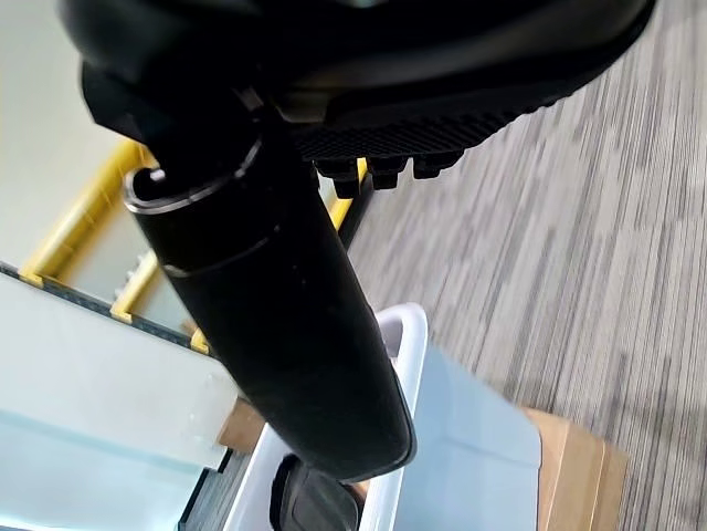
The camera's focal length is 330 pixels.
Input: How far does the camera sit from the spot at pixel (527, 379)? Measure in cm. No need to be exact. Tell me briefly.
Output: The spot at pixel (527, 379) has a depth from the camera of 76 centimetres.
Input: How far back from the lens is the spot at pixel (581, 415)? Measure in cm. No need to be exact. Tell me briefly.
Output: Measured from the camera, the spot at pixel (581, 415) is 63 centimetres away.
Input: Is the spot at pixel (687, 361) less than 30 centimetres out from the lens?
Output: Nope.
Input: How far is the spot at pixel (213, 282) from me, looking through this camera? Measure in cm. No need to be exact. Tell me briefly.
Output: The depth of the spot at pixel (213, 282) is 6 centimetres.
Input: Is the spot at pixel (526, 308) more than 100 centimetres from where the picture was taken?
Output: Nope.
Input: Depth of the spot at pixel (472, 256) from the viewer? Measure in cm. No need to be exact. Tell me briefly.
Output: The spot at pixel (472, 256) lies at roughly 109 centimetres from the camera.
